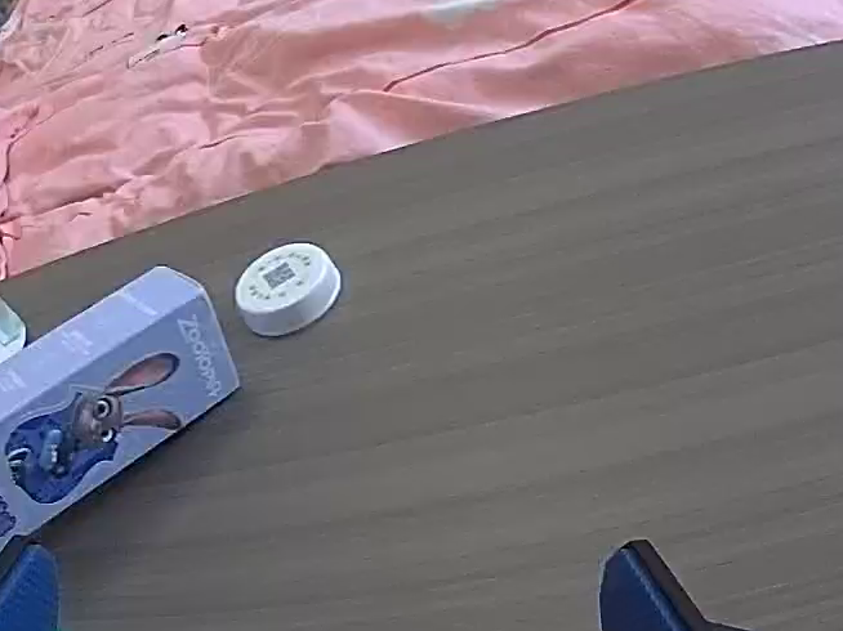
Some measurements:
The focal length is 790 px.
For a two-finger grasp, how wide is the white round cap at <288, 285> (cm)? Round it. 4
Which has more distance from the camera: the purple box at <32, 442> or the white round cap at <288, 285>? white round cap
